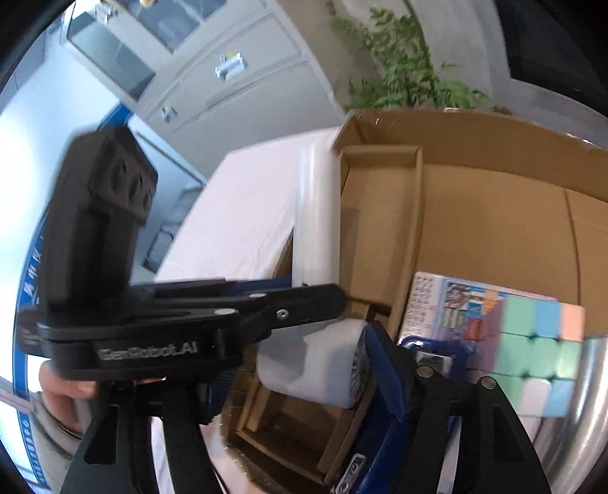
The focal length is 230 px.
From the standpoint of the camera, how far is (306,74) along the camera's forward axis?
578 millimetres

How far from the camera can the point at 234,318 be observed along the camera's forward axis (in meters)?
0.081

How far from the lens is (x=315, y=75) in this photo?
22.23 inches

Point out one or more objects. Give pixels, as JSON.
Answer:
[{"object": "colourful flat pack", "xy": [448, 304]}, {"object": "pastel puzzle cube", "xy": [540, 350]}]

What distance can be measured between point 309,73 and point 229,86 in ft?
1.115

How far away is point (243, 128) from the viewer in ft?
2.995

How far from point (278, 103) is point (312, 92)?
0.512 feet

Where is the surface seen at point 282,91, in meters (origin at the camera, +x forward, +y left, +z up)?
(0.676, 0.076, 0.595)

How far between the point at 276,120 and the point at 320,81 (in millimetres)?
294

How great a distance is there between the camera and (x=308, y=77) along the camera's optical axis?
23.13 inches

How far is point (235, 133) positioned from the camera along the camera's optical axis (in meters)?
0.953

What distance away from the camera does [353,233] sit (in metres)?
0.219

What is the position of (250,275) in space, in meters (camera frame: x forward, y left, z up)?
(0.375, 0.087, -0.028)

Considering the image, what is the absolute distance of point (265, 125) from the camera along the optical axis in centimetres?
85.9
